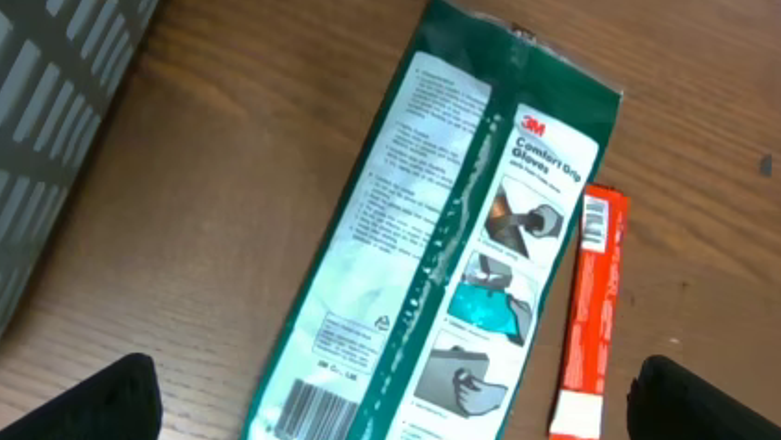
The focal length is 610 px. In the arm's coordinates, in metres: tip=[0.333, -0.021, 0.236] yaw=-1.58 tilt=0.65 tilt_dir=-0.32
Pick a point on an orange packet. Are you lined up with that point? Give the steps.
Orange packet: pixel (605, 205)
Spot straight below the gripper: (286, 303)
Gap right in the image ≈ 0.191 m
Gap up in the image ≈ 0.060 m
Image right, in the arm's axes = (cos(yaw), sin(yaw)) = (cos(-1.58), sin(-1.58)) = (-0.009, -1.000)
Image up, in the arm's axes = (-sin(yaw), cos(yaw)) = (1.000, -0.009)
Move = gap right × image right + gap up × image up = 0.191 × (-0.009, -1.000) + 0.060 × (1.000, -0.009) = (0.058, -0.192) m
New position = tip + move = (0.333, -0.021) + (0.058, -0.192) = (0.391, -0.213) m
Distance to move = √(0.058² + (-0.192)²) = 0.201 m
Lined up (within 0.02 m)? 0.201 ≥ 0.02, so no
